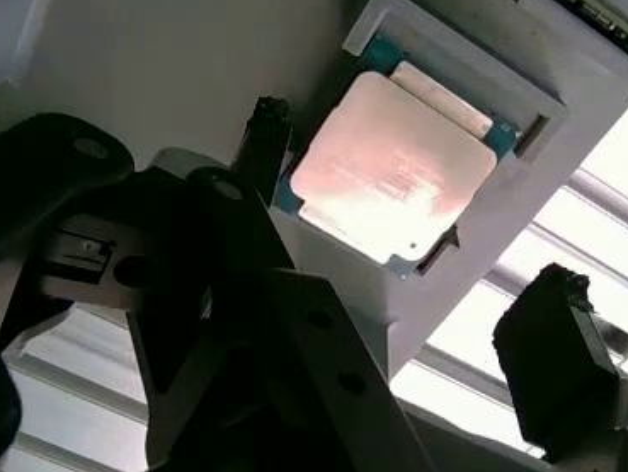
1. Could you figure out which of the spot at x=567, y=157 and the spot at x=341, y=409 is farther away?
The spot at x=567, y=157 is further away.
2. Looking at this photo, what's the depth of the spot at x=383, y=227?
Depth: 18cm.
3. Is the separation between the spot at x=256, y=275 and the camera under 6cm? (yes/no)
no
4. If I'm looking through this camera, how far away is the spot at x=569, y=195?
Approximately 20cm.
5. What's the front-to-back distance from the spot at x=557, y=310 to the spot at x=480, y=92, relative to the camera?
3cm.
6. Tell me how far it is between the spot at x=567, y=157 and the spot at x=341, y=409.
Close to 14cm.
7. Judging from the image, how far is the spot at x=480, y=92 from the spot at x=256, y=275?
Estimated: 10cm.
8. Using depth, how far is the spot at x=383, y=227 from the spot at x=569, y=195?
About 6cm, straight-line.
